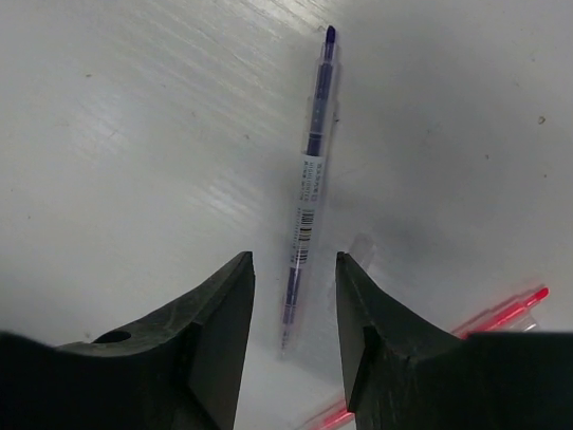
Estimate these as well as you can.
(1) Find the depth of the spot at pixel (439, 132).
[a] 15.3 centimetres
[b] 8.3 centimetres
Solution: a
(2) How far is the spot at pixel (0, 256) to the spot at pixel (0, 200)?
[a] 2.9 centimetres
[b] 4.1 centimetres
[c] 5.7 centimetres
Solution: a
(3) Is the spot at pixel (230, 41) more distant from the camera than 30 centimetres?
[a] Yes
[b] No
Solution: b
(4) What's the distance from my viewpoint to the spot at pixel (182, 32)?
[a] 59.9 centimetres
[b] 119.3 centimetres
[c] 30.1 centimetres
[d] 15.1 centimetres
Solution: d
